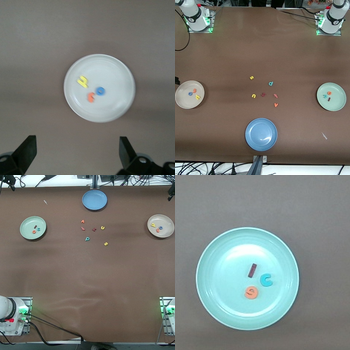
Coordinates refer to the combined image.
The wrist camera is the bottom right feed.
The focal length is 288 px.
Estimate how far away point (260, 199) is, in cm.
56.0
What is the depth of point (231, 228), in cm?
56.6
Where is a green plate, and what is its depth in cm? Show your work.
Position in the image: (228, 296)
Endpoints: (196, 278), (299, 278)
Apparent span = 299 - 196 = 103 px
Real span ≈ 19.7 cm
Distance = focal length × real span / apparent span = 288 × 19.7 / 103 = 55.1 cm
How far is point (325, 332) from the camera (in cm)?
58.8
